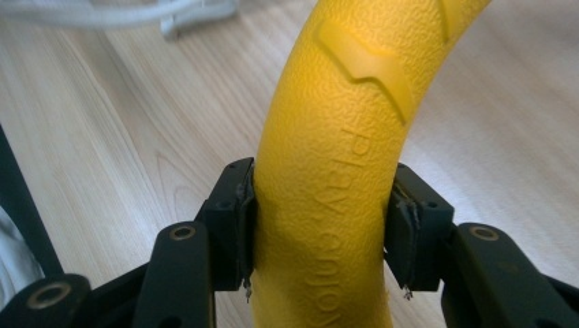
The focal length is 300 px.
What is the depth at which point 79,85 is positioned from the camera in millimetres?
234

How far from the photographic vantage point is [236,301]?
0.175 metres

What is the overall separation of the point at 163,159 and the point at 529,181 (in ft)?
0.724

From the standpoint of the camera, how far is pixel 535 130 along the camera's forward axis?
0.528 ft

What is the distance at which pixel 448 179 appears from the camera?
165 mm

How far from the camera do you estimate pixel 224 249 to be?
0.229 feet

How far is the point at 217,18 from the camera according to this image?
0.220 metres

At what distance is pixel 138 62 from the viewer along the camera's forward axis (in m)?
0.227

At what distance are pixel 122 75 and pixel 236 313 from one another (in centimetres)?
19.2

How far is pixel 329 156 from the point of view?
0.061 m

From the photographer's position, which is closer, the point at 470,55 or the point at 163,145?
the point at 470,55

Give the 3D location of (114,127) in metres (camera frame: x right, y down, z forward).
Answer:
(-0.130, -0.027, 0.219)

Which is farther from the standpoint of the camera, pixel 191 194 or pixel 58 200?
pixel 58 200

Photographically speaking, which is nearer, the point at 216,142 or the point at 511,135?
the point at 511,135

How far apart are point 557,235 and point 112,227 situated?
262 millimetres

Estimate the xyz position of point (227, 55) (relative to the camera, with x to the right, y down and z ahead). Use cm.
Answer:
(-4.4, -7.8, 21.2)

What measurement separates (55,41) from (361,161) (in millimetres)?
303
